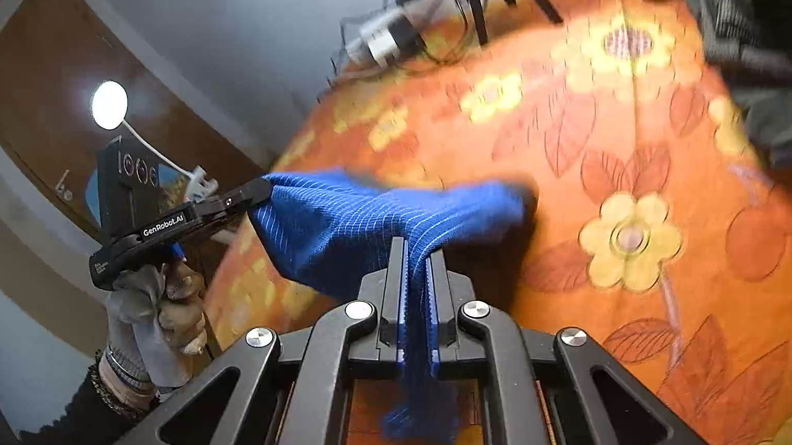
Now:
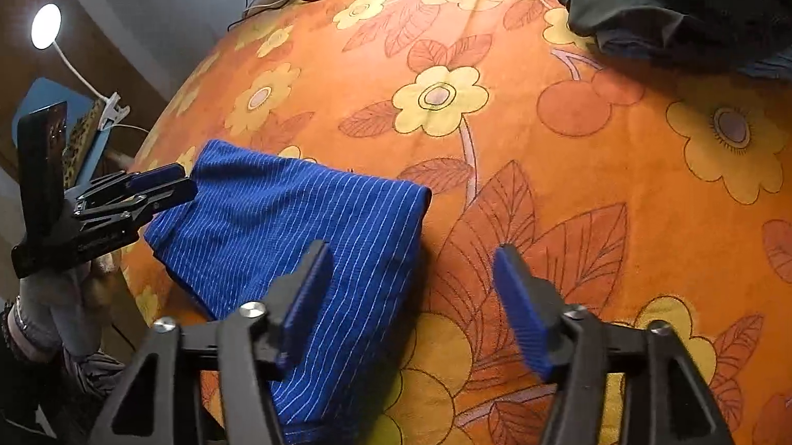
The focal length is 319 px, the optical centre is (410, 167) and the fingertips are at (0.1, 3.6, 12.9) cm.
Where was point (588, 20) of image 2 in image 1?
[769, 137]
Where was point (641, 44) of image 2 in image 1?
out of view
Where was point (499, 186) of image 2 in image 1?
[698, 345]
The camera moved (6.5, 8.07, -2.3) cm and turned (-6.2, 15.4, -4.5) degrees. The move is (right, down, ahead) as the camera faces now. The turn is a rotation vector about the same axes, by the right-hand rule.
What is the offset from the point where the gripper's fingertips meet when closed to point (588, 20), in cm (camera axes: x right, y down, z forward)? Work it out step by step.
Match in image 1: (769, 137)
Lens distortion: too large to triangulate
Depth by eye: about 16.8 cm
Right of the camera: about 11.6 cm
Down from the camera: about -9.6 cm
From the fingertips = (right, down, depth) - fingertips = (11.6, -9.6, 16.8) - (0.1, 3.6, 12.9) = (11.5, -13.2, 3.9) cm
Between the fingers? no
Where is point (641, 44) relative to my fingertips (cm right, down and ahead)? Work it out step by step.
Match in image 1: out of view, so can't triangulate
Depth by eye: about 15.2 cm
Right of the camera: about 14.7 cm
Down from the camera: about -7.9 cm
From the fingertips = (right, down, depth) - fingertips = (14.7, -7.9, 15.2) - (0.1, 3.6, 12.9) = (14.6, -11.5, 2.3) cm
Between the fingers? no
